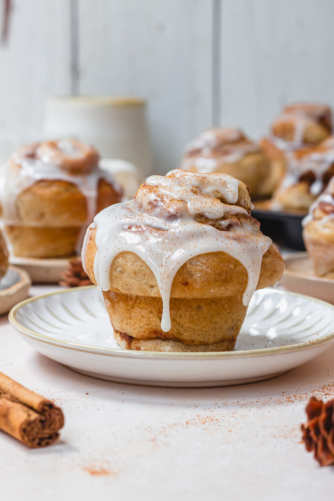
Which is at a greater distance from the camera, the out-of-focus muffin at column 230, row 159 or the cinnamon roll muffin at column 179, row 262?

out-of-focus muffin

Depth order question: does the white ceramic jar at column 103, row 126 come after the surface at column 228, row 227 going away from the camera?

Yes

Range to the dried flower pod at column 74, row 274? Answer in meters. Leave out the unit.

0.581

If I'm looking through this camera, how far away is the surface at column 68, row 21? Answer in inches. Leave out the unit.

39.8

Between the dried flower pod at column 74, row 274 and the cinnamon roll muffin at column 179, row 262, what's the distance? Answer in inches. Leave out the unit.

6.8

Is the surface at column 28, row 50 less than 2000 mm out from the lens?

Yes

